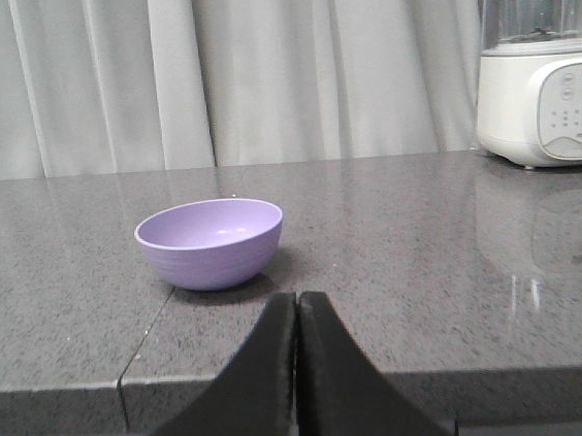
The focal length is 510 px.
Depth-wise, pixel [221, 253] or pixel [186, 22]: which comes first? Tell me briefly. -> Pixel [221, 253] is nearer.
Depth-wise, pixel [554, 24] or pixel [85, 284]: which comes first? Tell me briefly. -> Pixel [85, 284] is nearer.
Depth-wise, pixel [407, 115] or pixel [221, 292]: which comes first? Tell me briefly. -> Pixel [221, 292] is nearer.
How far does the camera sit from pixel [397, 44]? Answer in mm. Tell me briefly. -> Roughly 880 mm from the viewpoint.
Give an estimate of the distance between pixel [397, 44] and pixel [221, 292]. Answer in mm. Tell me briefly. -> The distance is about 612 mm.
